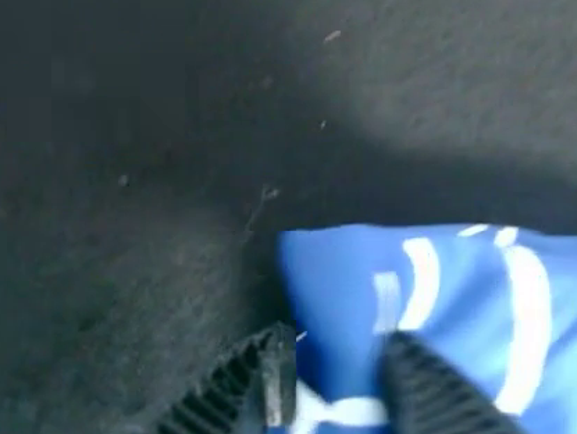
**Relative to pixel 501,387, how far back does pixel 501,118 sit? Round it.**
3 centimeters

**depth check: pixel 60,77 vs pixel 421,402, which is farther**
Pixel 60,77

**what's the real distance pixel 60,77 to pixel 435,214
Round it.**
10 centimeters

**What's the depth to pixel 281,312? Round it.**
16 centimeters

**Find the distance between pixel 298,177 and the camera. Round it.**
16 centimeters

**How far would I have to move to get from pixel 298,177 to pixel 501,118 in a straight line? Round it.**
5 centimeters

